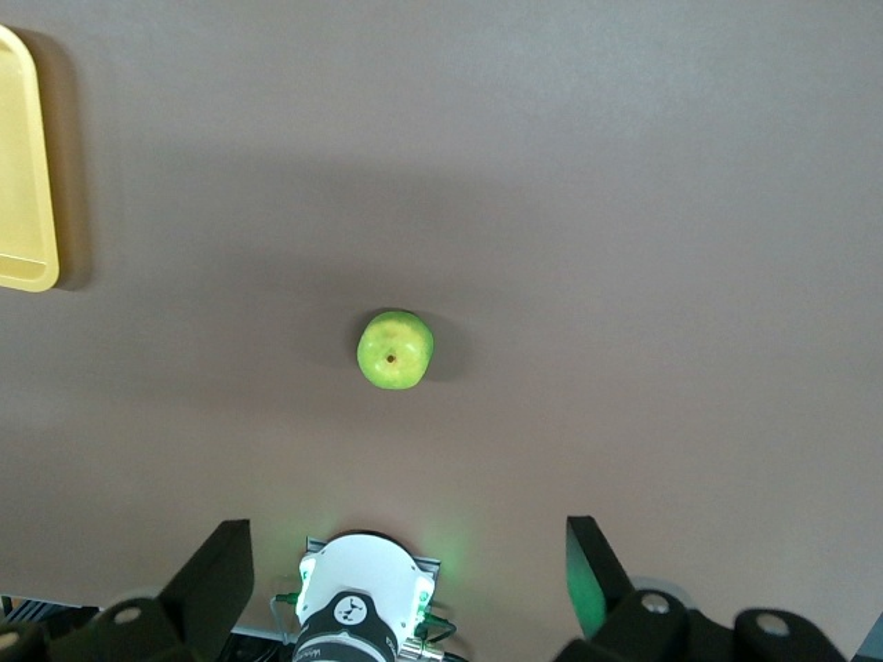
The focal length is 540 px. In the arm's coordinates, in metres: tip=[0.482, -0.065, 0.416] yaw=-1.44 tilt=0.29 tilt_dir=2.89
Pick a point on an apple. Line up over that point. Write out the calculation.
Apple: pixel (396, 344)
Spot straight below the gripper: (475, 237)
Gap right in the image ≈ -0.074 m
Gap up in the image ≈ -0.095 m
Image right, in the arm's axes = (cos(yaw), sin(yaw)) = (cos(-1.44), sin(-1.44)) = (0.130, -0.991)
Image up, in the arm's axes = (-sin(yaw), cos(yaw)) = (0.991, 0.130)
Move = gap right × image right + gap up × image up = -0.074 × (0.130, -0.991) + (-0.095) × (0.991, 0.130) = (-0.104, 0.061) m
New position = tip + move = (0.482, -0.065) + (-0.104, 0.061) = (0.378, -0.004) m
Length of the move = √((-0.104)² + 0.061²) = 0.121 m
Lined up already (within 0.02 m)? 0.121 ≥ 0.02, so no
